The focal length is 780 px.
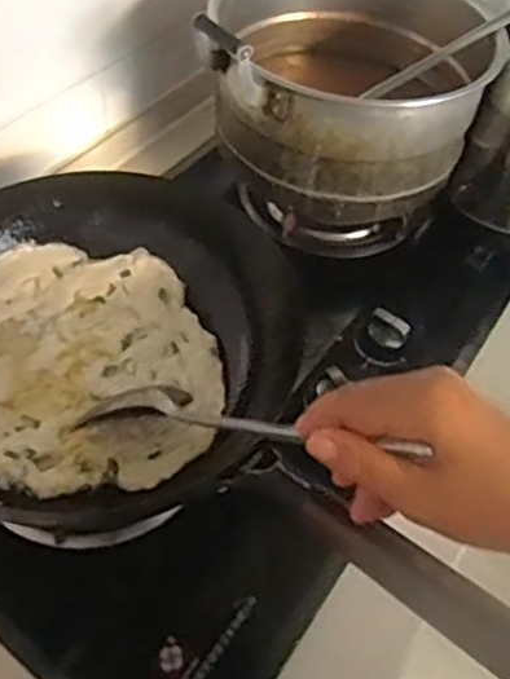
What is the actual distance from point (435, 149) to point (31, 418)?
1.442ft

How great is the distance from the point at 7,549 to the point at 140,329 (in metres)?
0.19

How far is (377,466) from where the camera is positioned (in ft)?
1.24

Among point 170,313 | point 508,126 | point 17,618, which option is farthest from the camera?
point 508,126

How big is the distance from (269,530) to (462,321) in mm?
365

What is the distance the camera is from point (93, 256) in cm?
71.1

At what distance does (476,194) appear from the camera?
0.85 meters

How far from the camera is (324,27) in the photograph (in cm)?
85.7

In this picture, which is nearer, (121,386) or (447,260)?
(121,386)

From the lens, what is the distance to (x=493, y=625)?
43.4 cm

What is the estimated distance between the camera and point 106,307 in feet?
2.29

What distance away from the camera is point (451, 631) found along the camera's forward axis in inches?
17.61

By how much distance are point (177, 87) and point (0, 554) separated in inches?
21.37

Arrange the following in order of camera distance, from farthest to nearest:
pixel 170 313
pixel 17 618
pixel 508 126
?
pixel 508 126 > pixel 170 313 > pixel 17 618

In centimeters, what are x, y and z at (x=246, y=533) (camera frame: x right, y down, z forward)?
(-0.7, 14.0, 63.5)

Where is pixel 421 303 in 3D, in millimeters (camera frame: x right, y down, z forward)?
(181, -45, 868)

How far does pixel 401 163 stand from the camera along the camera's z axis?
2.386 feet

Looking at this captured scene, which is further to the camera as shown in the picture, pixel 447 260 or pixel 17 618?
pixel 447 260

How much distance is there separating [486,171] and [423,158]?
0.430ft

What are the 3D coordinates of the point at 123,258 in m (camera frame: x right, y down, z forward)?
(-0.122, -0.078, 0.721)

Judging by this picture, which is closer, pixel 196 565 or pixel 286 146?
pixel 196 565

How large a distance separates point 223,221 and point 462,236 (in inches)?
13.81

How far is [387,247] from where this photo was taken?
86.7 centimetres
